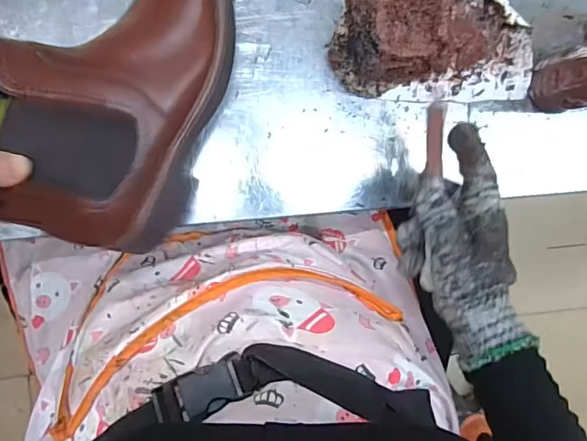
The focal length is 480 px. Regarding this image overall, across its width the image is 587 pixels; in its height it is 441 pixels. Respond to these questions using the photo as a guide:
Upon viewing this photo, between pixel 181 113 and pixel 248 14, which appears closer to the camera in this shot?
pixel 181 113

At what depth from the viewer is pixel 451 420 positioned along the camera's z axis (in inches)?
14.95

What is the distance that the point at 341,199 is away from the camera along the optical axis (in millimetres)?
484

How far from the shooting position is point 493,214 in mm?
381

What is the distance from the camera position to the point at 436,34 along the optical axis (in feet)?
1.272

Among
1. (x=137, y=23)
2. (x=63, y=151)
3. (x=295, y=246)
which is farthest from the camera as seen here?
(x=295, y=246)

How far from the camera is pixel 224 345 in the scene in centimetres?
31.9

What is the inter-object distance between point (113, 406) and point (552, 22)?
20.96 inches

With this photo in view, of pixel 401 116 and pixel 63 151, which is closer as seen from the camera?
pixel 63 151

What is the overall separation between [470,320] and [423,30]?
0.237 meters

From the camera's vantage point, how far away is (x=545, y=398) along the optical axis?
377mm

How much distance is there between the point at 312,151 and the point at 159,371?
0.829ft

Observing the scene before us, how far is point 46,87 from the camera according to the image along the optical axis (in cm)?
31.3

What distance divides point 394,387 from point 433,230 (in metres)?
0.122

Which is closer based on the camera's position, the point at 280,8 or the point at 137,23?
the point at 137,23

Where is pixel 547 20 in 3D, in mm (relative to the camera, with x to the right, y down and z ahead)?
(262, -207, 489)

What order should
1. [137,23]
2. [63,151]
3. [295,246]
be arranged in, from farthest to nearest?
[295,246] → [137,23] → [63,151]

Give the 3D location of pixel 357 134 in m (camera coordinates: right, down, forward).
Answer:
(0.064, -0.086, 0.475)

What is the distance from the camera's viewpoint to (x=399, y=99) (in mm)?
473

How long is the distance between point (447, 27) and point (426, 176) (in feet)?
0.400

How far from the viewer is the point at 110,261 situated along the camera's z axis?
0.476m

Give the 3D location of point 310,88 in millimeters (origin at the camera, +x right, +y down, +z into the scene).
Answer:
(16, -129, 465)

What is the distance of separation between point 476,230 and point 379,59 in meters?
0.160
